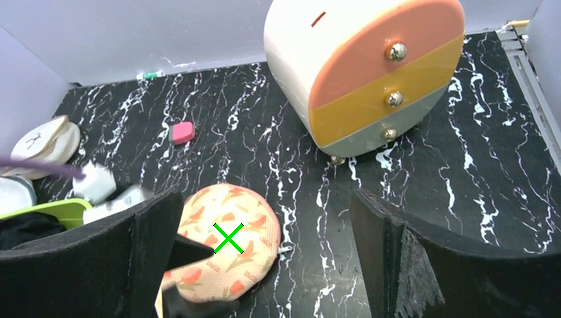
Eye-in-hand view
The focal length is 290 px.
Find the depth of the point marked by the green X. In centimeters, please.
42.0 cm.
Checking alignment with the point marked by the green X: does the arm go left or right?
Left.
